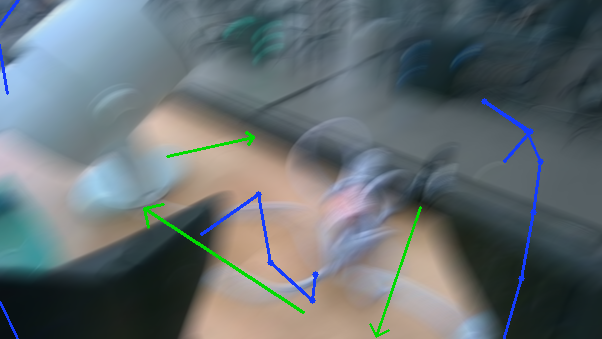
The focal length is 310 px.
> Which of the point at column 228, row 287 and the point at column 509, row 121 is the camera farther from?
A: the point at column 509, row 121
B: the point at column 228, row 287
A
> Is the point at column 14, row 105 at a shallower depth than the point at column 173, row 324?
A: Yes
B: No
B
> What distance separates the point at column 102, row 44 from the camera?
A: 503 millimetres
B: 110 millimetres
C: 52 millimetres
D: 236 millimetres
D
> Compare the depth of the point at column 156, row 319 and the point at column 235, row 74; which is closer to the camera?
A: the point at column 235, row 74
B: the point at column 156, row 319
B
